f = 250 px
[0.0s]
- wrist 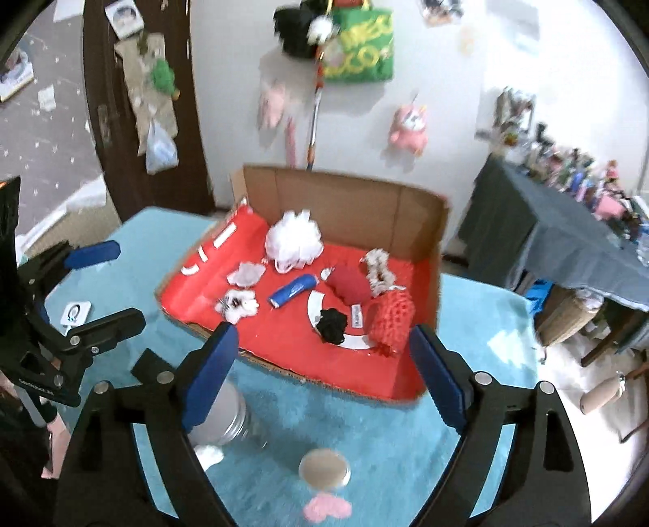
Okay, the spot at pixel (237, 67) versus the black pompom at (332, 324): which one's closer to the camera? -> the black pompom at (332, 324)
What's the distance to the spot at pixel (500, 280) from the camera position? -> 671 mm
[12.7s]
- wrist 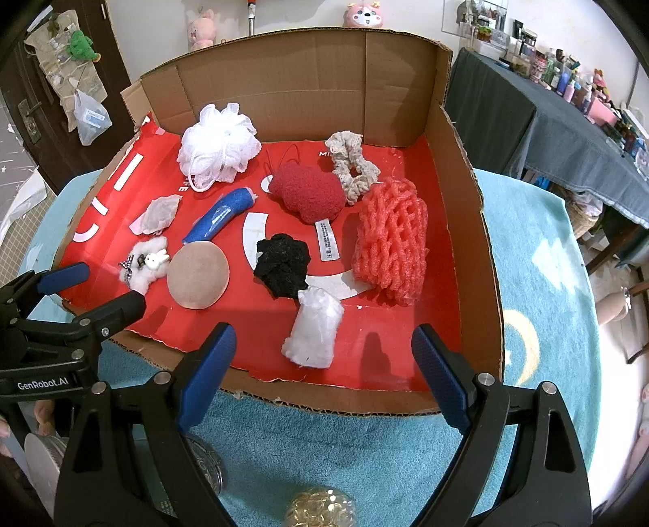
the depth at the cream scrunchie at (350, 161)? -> 227 mm
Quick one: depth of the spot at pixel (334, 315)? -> 151 mm
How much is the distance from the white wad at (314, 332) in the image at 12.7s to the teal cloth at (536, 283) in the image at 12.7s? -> 208 mm
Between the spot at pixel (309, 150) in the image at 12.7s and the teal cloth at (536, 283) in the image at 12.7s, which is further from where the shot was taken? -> the spot at pixel (309, 150) in the image at 12.7s
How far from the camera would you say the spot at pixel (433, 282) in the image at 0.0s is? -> 320 mm
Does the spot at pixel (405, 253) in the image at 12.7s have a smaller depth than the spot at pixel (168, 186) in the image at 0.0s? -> yes
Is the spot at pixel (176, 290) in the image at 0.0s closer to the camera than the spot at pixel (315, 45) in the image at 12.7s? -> no
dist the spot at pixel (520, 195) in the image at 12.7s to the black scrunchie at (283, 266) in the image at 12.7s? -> 288 mm
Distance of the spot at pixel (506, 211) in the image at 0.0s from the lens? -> 720 mm
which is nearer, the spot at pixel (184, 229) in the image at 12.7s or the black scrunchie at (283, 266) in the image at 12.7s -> the black scrunchie at (283, 266) in the image at 12.7s
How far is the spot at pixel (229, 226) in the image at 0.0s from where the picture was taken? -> 429 mm
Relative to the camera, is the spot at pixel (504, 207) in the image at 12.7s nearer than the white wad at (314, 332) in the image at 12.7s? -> no
